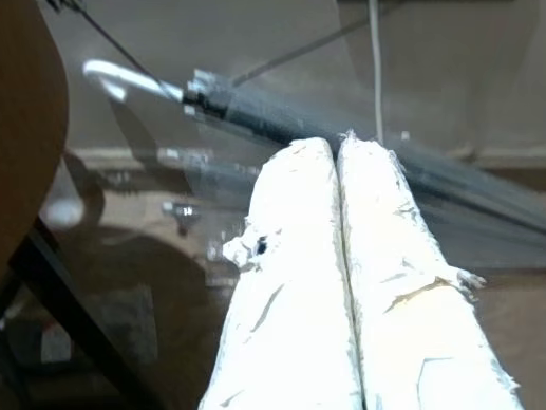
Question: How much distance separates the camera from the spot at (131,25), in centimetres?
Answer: ~73.5 centimetres

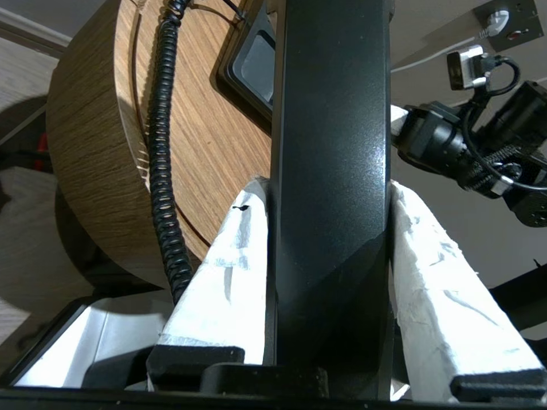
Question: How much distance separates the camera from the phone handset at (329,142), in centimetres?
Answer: ~10.1 centimetres

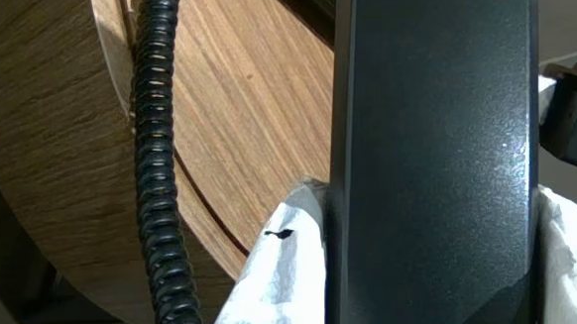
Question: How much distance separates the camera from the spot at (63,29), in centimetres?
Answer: ~30.1 centimetres

